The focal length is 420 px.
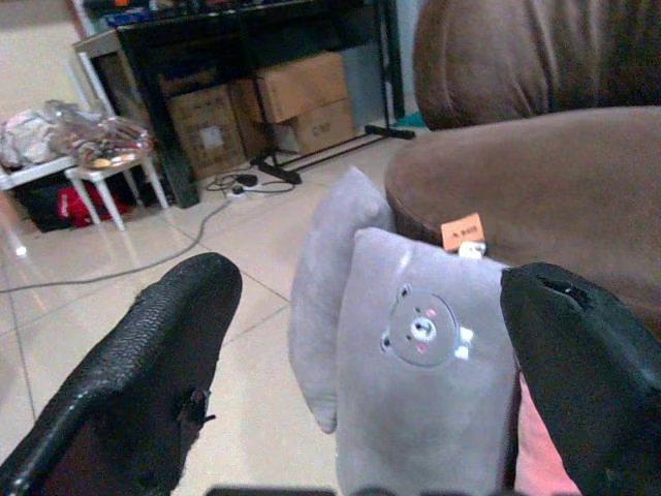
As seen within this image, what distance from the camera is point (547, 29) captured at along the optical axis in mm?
740

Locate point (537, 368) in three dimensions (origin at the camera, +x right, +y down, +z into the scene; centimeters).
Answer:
(4.3, 2.6, 8.9)

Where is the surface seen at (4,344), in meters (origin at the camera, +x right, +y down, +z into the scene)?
(-0.907, 0.270, 1.149)

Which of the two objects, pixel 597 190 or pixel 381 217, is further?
pixel 381 217

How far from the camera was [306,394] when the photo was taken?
73.4cm

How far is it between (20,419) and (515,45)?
122.1 centimetres

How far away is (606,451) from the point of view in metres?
0.068

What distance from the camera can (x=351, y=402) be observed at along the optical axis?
0.498 m

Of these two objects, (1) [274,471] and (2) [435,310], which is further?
(1) [274,471]

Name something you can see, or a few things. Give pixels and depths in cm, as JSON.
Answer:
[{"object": "orange tag", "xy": [461, 228], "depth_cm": 48.1}]

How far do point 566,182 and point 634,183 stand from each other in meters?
0.061

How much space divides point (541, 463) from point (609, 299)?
0.354 meters

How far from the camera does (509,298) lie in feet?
0.305

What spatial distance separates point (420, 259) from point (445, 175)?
158 millimetres

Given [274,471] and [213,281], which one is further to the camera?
[274,471]

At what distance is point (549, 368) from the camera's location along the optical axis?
83 mm

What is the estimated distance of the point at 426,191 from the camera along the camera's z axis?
1.873ft

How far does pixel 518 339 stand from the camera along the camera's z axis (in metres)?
0.095
